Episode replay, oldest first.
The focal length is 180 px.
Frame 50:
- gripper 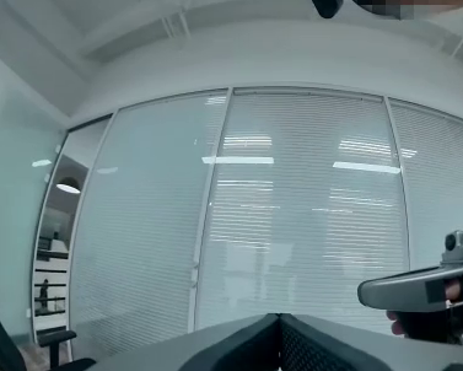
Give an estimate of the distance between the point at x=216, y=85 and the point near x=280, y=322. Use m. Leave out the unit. 1.615
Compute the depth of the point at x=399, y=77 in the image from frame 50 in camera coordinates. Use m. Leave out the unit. 1.084
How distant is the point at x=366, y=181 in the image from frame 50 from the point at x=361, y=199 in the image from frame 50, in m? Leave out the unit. 0.119
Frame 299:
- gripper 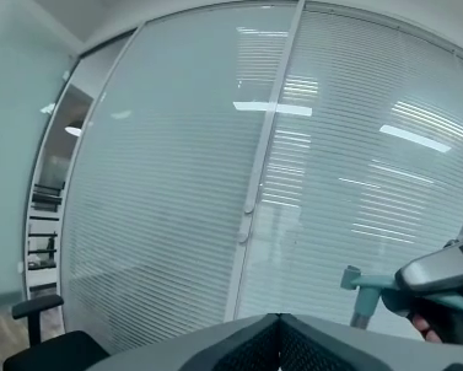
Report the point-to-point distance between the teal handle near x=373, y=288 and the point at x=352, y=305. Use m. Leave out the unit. 0.507
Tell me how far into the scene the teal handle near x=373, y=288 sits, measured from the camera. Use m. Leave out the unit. 0.120
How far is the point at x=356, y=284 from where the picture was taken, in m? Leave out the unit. 0.132
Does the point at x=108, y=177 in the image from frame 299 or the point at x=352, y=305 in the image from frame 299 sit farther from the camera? point at x=108, y=177 in the image from frame 299
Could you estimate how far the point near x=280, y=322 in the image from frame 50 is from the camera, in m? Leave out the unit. 0.083
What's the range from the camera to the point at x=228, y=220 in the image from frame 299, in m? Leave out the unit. 0.638
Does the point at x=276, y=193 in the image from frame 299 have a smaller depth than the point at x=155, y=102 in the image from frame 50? yep
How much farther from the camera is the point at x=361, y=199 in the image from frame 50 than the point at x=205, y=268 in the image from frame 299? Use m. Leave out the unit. 0.194
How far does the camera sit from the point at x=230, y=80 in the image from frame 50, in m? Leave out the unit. 1.429
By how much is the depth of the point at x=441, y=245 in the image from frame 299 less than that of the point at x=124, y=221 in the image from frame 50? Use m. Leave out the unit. 0.792
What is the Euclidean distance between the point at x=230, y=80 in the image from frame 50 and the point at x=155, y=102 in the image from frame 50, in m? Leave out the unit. 0.654
